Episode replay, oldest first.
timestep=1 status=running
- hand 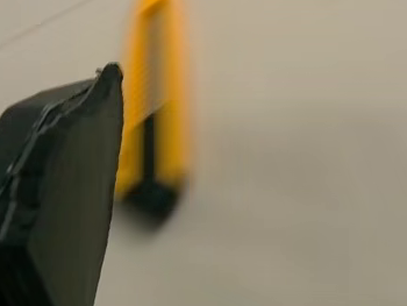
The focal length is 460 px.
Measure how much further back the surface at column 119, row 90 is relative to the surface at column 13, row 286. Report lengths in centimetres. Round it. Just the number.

3

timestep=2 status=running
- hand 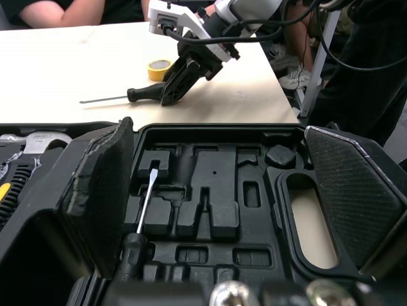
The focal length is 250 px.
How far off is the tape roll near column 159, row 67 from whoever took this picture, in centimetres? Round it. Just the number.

40

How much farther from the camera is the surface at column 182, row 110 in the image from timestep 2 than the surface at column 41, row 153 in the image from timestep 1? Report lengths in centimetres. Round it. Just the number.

29

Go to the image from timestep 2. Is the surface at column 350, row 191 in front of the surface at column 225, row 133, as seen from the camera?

Yes

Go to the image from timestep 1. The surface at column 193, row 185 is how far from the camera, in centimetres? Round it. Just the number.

21

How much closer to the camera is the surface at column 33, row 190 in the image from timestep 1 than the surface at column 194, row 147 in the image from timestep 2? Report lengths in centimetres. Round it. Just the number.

22

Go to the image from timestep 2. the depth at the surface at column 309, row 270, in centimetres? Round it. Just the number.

17

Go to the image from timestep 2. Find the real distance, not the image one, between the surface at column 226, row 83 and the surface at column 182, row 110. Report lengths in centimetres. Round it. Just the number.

10

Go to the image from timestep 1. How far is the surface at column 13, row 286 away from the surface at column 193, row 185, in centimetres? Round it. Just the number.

15

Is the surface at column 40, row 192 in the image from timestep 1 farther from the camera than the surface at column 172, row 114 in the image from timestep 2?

No

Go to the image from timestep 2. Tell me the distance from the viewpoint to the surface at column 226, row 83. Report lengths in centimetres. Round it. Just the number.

41

